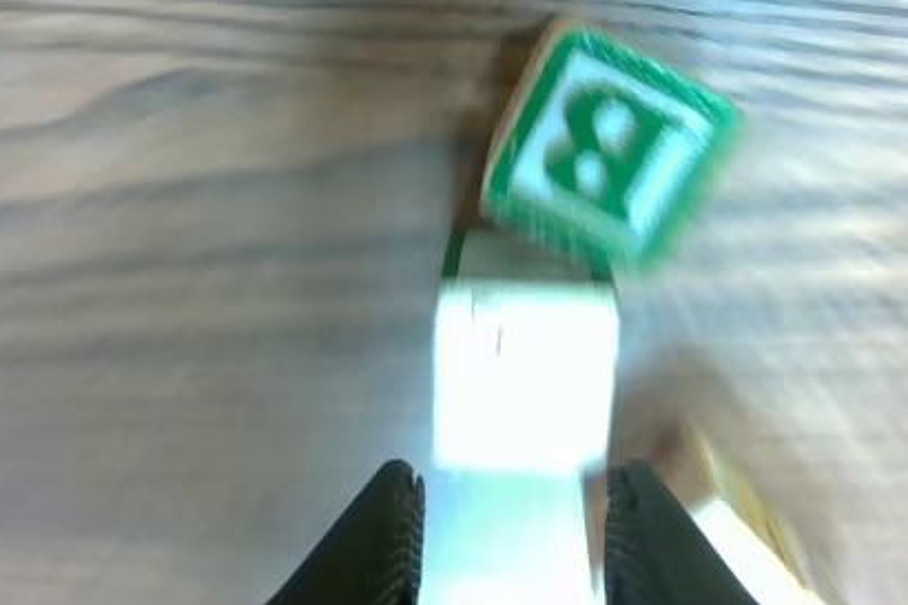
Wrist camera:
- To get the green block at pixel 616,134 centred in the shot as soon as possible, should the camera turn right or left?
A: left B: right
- B
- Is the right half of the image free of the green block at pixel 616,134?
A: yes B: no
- B
